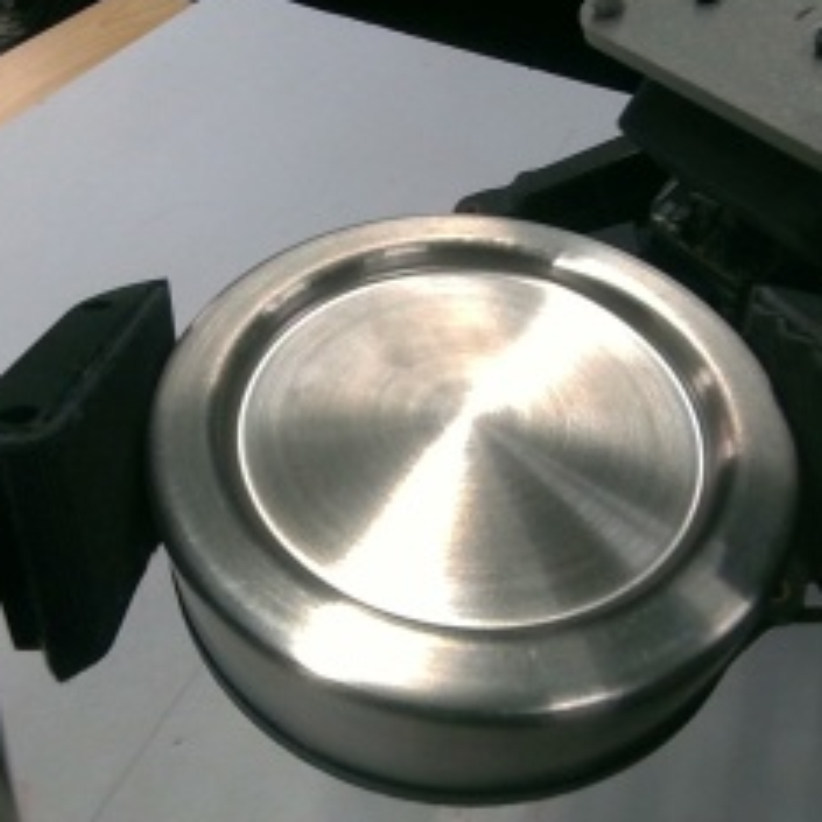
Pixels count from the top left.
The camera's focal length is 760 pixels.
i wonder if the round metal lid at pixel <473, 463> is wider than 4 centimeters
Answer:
yes
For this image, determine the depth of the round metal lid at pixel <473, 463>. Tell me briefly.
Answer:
The camera sees the round metal lid at pixel <473, 463> at a depth of 84 millimeters.
